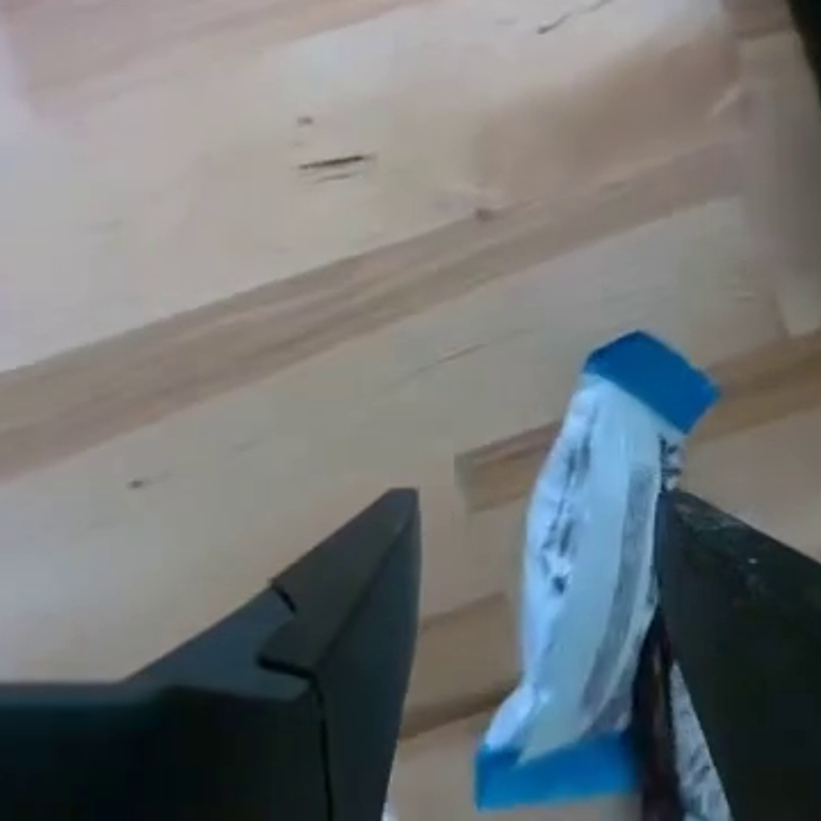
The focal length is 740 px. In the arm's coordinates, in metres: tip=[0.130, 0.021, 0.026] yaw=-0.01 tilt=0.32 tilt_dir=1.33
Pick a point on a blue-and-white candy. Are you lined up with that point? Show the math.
Blue-and-white candy: at (594, 568)
Going straight down, the gripper lands at: (532, 501)
Error right in the picture: about 0.010 m
Error up in the picture: about -0.010 m
Picture right, in the arm's axes = (cos(yaw), sin(yaw)) = (cos(-0.01), sin(-0.01)) = (1.000, -0.010)
Picture up, in the arm's axes = (-sin(yaw), cos(yaw)) = (0.010, 1.000)
Move = error right * picture right + error up * picture up = 0.010 * (1.000, -0.010) + (-0.010) * (0.010, 1.000) = (0.010, -0.010) m
Target = tip + move = (0.130, 0.021) + (0.010, -0.010) = (0.140, 0.011) m
Distance to move = sqrt(0.010^2 + (-0.010)^2) = 0.014 m
Lined up (within 0.02 m)? 0.014 < 0.02, so yes
